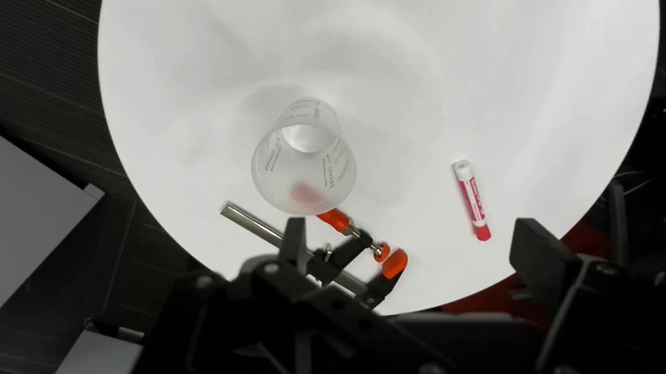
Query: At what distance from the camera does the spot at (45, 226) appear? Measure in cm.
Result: Roughly 100.5 centimeters from the viewpoint.
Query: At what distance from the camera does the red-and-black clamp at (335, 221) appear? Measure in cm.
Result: Roughly 47.4 centimeters from the viewpoint.
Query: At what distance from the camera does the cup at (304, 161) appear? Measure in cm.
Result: Roughly 44.5 centimeters from the viewpoint.
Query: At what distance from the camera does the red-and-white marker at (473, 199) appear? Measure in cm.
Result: Roughly 46.6 centimeters from the viewpoint.
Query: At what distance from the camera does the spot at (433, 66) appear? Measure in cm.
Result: Roughly 40.0 centimeters from the viewpoint.
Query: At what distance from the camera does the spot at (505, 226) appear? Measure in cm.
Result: Roughly 51.1 centimeters from the viewpoint.
